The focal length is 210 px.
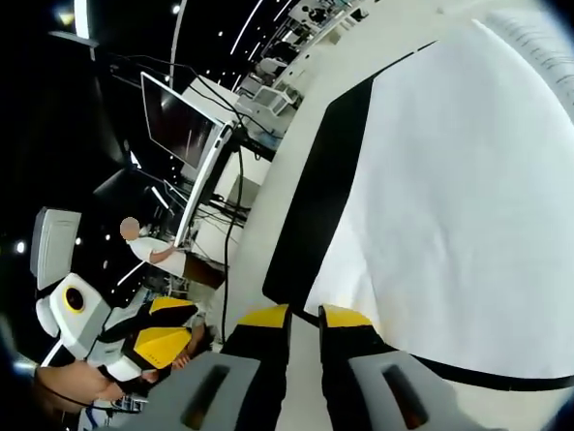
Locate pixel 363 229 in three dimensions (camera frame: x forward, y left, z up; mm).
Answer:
(138, -54, -10)

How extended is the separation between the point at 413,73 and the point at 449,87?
6.8 cm

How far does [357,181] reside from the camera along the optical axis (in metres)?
0.17

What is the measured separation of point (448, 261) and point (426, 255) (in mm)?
14

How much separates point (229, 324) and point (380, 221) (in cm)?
27.3

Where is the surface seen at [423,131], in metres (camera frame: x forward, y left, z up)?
(0.117, -0.099, 0.063)

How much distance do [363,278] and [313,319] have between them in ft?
0.18

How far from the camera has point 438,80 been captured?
11.2 cm

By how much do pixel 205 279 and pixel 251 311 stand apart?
1.78 meters

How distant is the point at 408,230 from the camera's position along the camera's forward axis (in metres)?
0.10

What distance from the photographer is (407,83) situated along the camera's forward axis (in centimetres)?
15.0

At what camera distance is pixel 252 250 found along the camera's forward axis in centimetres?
32.4

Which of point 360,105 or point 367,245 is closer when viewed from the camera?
point 367,245

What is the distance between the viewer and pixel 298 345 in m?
0.14

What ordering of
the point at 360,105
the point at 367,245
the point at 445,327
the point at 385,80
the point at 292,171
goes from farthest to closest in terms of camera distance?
1. the point at 292,171
2. the point at 360,105
3. the point at 385,80
4. the point at 367,245
5. the point at 445,327

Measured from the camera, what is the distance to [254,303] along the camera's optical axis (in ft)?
0.78

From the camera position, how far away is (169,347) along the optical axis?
0.10 meters

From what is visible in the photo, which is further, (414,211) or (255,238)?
(255,238)

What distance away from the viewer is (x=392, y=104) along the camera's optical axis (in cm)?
16.3

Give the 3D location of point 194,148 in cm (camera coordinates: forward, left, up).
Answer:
(49.3, 25.3, 18.0)

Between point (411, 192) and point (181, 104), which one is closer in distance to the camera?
point (411, 192)

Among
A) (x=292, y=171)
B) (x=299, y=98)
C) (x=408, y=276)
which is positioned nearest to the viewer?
(x=408, y=276)

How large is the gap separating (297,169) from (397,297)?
0.803 ft
